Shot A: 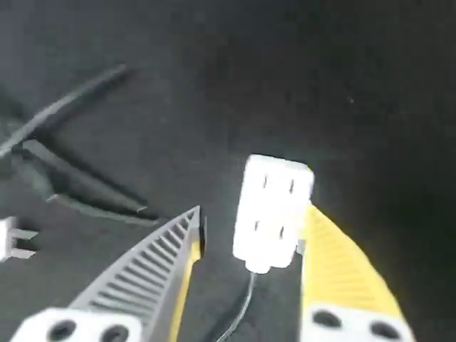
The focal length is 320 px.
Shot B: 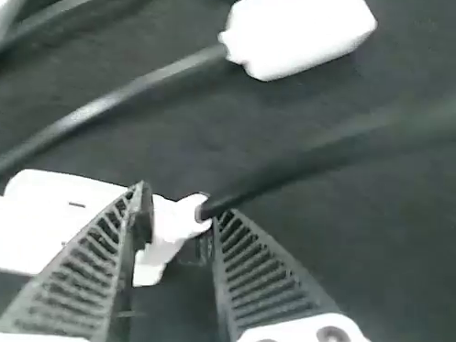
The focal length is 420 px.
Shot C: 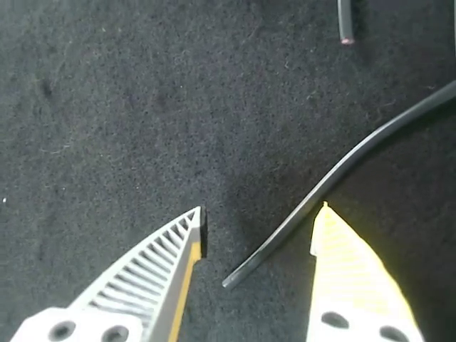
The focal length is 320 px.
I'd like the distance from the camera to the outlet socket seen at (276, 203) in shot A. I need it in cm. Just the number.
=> 12.7
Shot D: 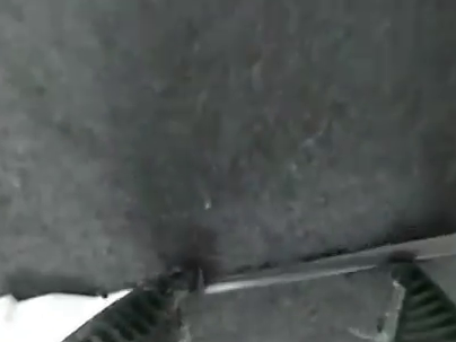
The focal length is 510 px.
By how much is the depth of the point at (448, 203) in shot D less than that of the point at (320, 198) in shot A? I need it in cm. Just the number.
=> 5.5
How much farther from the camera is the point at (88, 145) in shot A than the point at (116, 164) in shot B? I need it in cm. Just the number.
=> 3.2
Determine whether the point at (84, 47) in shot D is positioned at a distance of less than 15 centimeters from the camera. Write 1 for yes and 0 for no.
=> 1
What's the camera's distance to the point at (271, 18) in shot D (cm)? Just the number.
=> 8.2
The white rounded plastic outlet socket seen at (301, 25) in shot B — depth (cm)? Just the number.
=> 15.3
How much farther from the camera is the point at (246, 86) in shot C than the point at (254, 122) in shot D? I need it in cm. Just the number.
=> 3.9
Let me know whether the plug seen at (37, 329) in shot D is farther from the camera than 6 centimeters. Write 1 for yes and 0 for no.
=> 1
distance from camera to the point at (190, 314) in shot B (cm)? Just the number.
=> 14.3
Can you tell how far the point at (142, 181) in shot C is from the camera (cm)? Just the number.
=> 14.7
